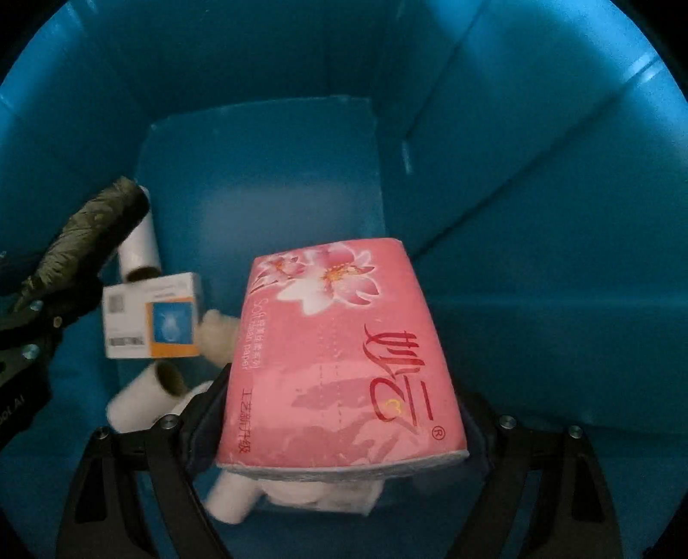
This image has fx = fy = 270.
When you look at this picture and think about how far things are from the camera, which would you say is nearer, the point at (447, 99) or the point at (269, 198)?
The point at (447, 99).
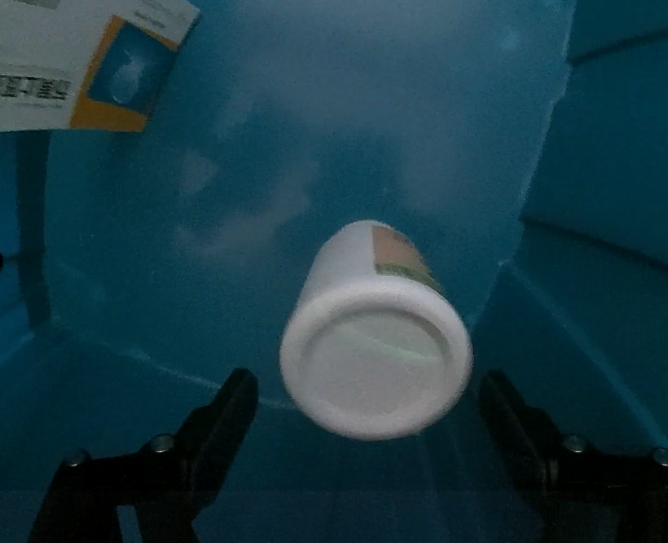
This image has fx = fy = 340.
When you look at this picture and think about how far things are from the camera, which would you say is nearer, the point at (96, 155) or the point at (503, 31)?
The point at (503, 31).
